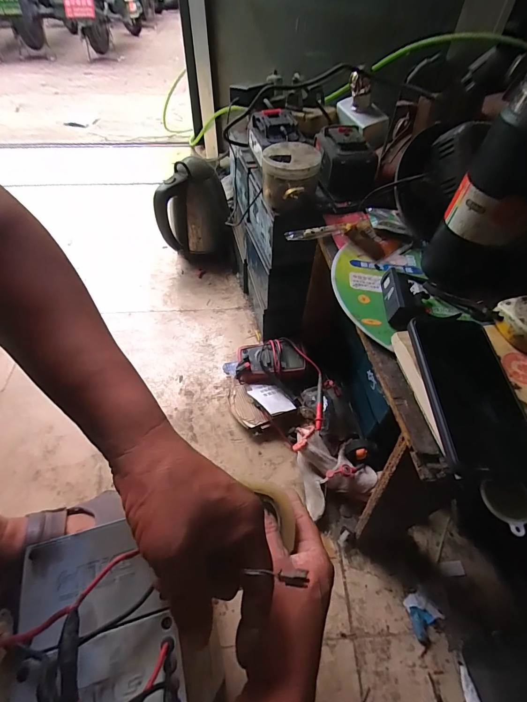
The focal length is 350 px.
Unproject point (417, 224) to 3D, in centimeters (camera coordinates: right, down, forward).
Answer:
(21.4, -17.7, 48.9)

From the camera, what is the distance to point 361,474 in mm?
548

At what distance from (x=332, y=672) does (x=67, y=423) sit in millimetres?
560

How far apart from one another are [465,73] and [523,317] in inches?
17.86

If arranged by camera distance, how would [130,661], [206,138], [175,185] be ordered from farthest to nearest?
[206,138], [175,185], [130,661]

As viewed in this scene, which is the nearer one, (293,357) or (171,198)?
(293,357)

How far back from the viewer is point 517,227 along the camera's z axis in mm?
368

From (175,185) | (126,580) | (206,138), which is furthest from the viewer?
(206,138)

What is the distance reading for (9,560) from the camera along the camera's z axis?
403 millimetres

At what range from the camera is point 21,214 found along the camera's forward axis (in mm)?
269

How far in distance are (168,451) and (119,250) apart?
1.272 meters

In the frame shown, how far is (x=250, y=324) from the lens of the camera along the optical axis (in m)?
0.787

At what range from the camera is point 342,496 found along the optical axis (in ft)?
1.825

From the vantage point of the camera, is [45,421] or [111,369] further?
[45,421]

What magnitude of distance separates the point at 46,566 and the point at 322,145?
0.662m

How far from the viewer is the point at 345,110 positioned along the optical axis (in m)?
0.683

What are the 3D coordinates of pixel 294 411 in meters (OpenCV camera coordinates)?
(0.056, 0.108, 0.627)

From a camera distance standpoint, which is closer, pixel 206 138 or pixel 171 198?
pixel 171 198

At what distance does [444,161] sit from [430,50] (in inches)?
11.30

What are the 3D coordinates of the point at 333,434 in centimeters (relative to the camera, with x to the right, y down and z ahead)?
(12.3, 14.5, 61.2)

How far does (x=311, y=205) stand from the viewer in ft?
1.753

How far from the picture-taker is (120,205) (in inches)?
47.43

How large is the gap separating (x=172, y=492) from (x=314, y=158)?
471 millimetres
